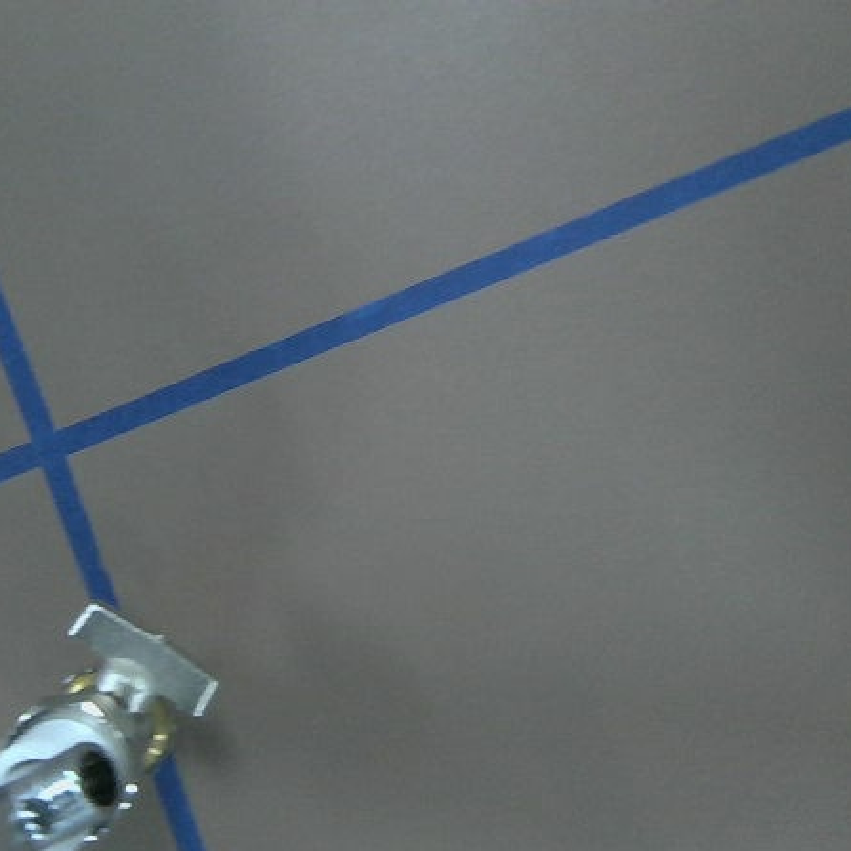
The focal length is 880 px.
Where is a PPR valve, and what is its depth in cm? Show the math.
Location: (71, 764)
Opposite edges: (2, 746), (110, 824)
Size in the image = sqrt((110 - 2)**2 + (824 - 746)**2) = 133 px
Physical size ~ 3.9 cm
Depth = focal length * physical size / size in the image = 880 * 3.9 / 133 = 25.8 cm
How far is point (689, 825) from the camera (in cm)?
30.6
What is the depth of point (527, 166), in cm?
30.2
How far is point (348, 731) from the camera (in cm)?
31.9
